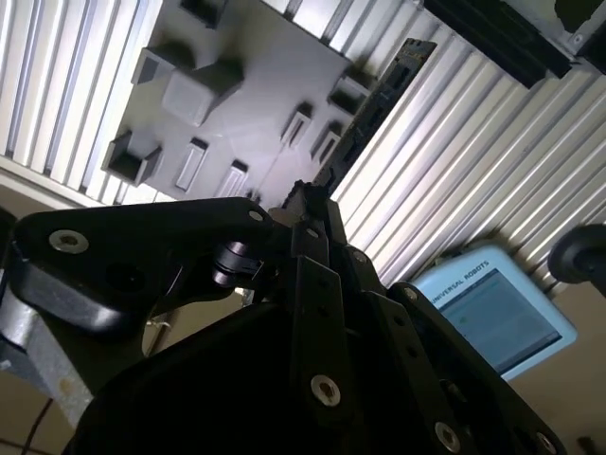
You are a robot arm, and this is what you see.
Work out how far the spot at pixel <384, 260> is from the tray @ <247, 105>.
About 24.1 cm
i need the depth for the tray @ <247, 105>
About 36.9 cm
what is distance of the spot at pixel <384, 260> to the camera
About 45.9 cm
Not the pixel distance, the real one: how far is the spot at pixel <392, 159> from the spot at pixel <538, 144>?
About 15.1 cm
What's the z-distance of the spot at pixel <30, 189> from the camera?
About 42.3 cm
